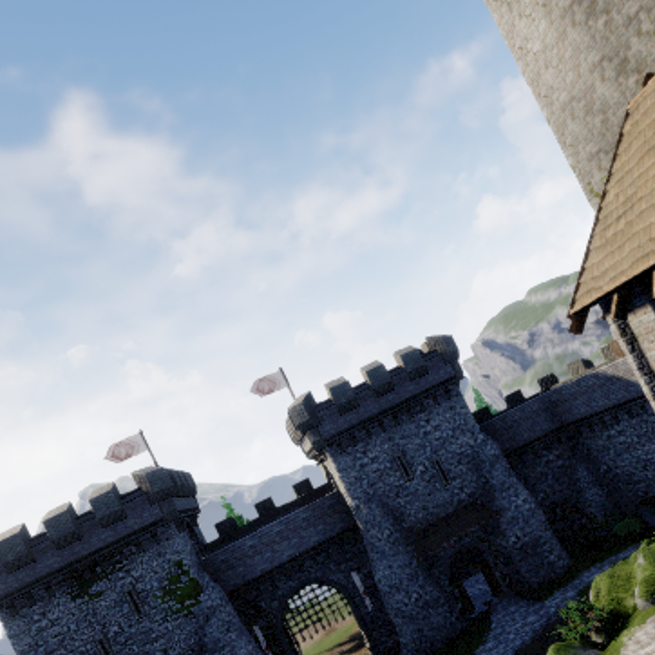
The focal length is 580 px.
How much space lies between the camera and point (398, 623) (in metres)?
33.2

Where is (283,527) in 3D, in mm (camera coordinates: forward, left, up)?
(37205, 2735, -13300)

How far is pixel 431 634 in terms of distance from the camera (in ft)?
106

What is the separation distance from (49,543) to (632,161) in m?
34.2

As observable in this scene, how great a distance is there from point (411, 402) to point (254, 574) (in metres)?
14.9

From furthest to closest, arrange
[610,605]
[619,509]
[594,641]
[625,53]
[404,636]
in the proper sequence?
[619,509]
[404,636]
[610,605]
[594,641]
[625,53]

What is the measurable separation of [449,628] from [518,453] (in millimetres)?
12759

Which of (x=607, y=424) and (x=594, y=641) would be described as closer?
(x=594, y=641)

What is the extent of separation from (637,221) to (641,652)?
14717mm

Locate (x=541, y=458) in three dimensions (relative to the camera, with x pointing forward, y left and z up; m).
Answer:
(38.58, -15.32, -9.45)

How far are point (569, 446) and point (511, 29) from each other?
97.9 ft

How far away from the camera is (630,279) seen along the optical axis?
10.4 m

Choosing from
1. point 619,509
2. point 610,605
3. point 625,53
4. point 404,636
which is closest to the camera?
point 625,53

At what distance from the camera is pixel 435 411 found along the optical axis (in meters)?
37.3

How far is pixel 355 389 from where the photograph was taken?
3685 centimetres

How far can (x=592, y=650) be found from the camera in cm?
1923

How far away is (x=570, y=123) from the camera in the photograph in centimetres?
1569

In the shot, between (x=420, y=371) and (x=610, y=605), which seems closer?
(x=610, y=605)

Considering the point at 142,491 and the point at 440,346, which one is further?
the point at 440,346

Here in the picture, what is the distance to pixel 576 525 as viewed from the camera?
37.4 m

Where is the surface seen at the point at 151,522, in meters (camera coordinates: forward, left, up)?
(33.70, 9.90, -11.42)

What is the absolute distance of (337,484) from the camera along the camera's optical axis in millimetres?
38040

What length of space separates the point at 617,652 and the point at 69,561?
2857 cm
